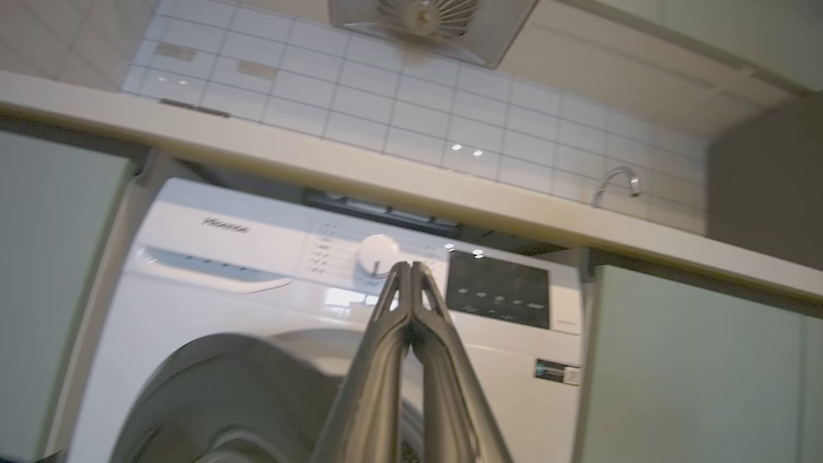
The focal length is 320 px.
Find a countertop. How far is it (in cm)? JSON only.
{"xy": [386, 180], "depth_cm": 38.1}
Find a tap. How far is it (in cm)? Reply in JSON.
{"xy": [634, 184], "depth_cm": 90.3}
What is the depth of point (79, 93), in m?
0.37
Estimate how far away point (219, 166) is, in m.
0.41
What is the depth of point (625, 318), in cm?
40.8
